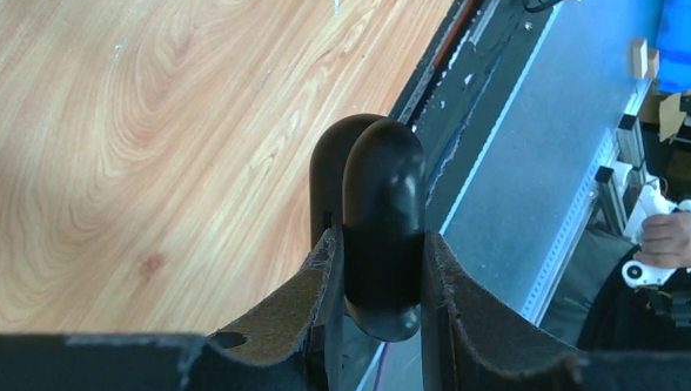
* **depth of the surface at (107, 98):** 262 millimetres
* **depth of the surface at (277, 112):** 338 millimetres
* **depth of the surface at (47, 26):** 234 millimetres
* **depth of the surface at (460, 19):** 445 millimetres
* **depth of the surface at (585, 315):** 1023 millimetres
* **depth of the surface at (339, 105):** 373 millimetres
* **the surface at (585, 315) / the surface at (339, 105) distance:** 881 millimetres
